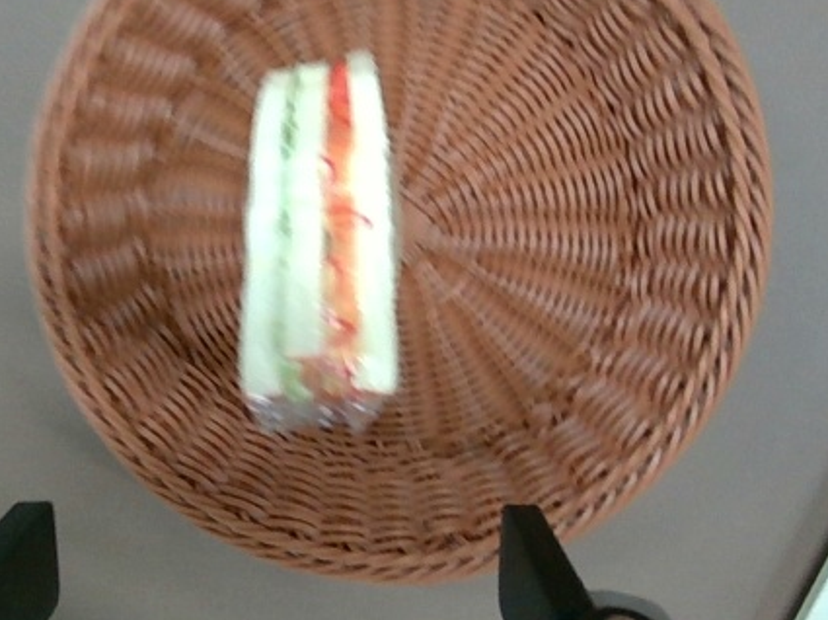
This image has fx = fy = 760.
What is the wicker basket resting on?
A plain grey surface.
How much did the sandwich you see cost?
I can't tell its price from the photo.
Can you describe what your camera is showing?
A wrapped sandwich with white bread and red and green fillings lies in a round brown wicker basket on a grey surface, with two dark gripper fingers at the bottom edge.
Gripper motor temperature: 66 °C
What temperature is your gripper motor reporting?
66 °C.
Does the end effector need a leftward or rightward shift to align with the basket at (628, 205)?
right
